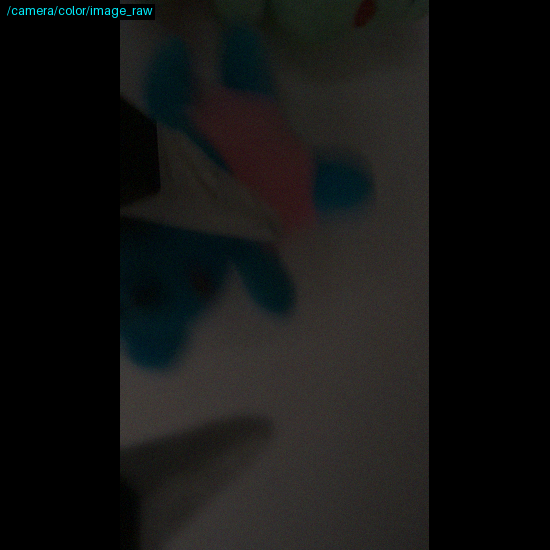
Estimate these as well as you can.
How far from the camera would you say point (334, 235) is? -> 12.0 inches.
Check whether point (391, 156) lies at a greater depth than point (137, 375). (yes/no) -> Yes.
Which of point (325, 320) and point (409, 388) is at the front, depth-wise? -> Point (325, 320).
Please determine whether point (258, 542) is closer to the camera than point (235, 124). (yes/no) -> No.
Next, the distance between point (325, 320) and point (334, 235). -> 3.0 inches.
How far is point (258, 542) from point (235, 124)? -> 15.8 inches.
